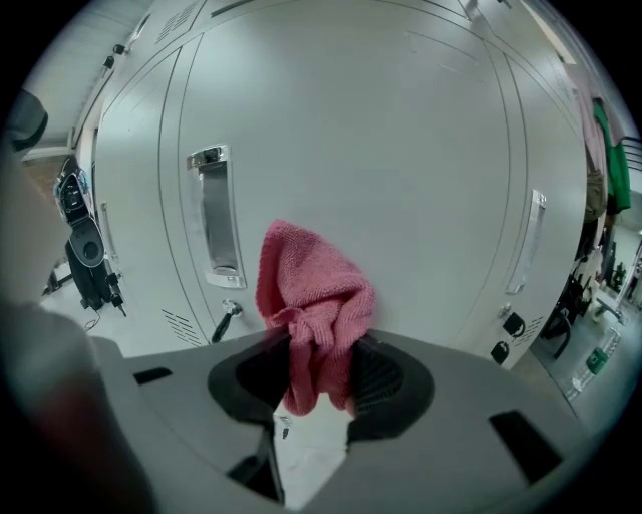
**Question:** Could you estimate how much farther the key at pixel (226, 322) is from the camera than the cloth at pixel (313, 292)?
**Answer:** 23 millimeters

